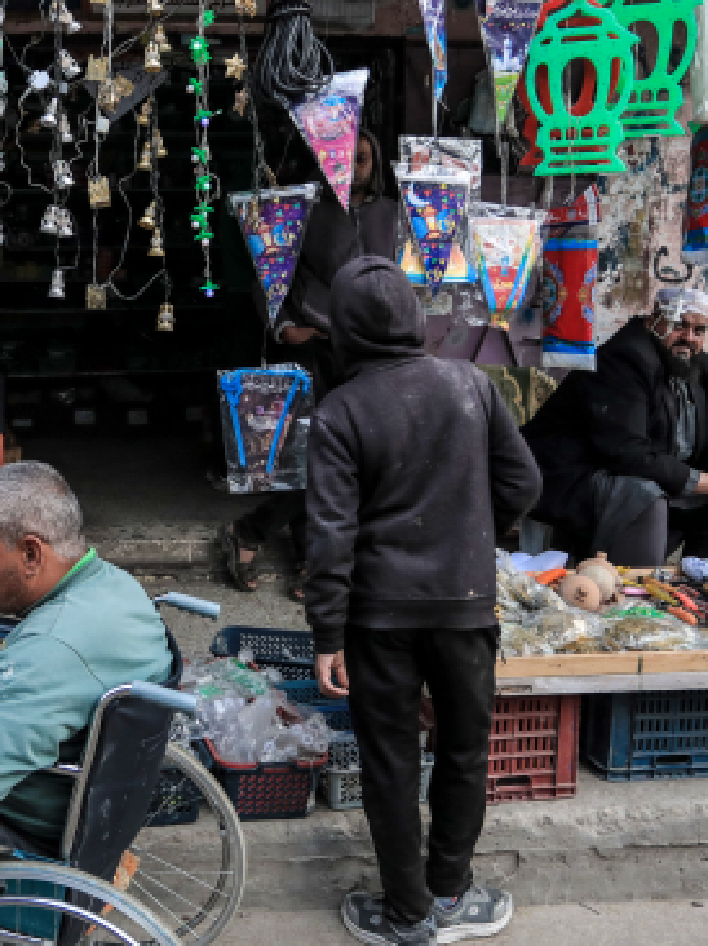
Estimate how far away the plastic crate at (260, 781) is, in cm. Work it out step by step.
Edge pixels: (198, 753), (320, 774)
Actual span ≈ 34.0 cm
Apparent span = √((320 − 198)² + (774 − 753)²) = 124 px
Focal length ≈ 1180 px
Distance = focal length × actual span ÷ apparent span = 1180 × 34.0 ÷ 124 = 323.5 cm
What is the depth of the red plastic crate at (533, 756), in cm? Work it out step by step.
Edge pixels: (533, 695), (533, 799)
Actual span ≈ 29.6 cm
Apparent span = 799 − 695 = 104 px
Distance = focal length × actual span ÷ apparent span = 1180 × 29.6 ÷ 104 = 335.8 cm
